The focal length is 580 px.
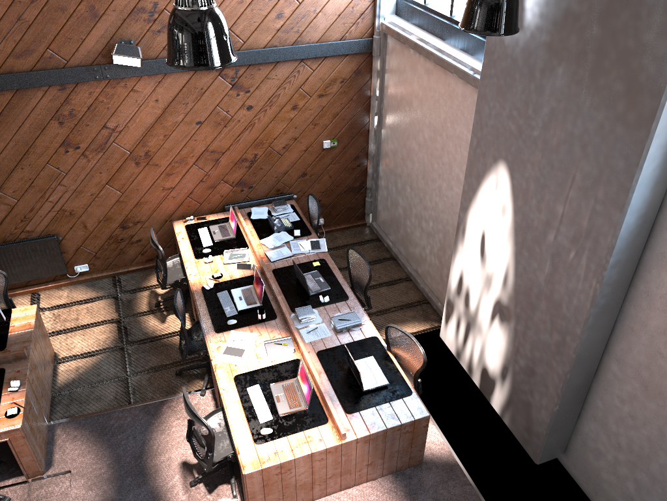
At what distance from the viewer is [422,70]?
6755 mm

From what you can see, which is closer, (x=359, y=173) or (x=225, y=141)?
(x=225, y=141)

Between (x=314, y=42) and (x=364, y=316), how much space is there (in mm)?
3548

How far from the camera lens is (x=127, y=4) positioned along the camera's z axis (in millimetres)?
6345

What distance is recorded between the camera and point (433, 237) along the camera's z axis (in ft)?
24.1

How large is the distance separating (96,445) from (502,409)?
4.14 metres

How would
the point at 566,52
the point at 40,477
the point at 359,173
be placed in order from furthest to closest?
1. the point at 359,173
2. the point at 40,477
3. the point at 566,52

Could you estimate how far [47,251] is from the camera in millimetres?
7500

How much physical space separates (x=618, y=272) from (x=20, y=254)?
6.86 m

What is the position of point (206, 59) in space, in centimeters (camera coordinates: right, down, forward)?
(-78, -117, 352)

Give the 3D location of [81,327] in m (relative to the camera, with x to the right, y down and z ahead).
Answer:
(-3.15, 0.97, 7.23)

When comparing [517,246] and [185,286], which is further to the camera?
[185,286]

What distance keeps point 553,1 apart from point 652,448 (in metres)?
3.49

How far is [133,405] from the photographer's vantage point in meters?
6.22

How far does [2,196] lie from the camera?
6999 millimetres

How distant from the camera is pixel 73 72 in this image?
6.48 meters

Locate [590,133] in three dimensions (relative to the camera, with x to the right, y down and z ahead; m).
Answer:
(1.80, -0.82, 4.06)

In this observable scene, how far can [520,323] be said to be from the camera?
5.32 meters

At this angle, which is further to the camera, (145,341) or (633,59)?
(145,341)

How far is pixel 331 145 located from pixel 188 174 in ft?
6.69

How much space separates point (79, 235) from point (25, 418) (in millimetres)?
2957

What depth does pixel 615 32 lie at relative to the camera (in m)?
3.69

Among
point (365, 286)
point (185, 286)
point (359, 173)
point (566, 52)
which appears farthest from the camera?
point (359, 173)
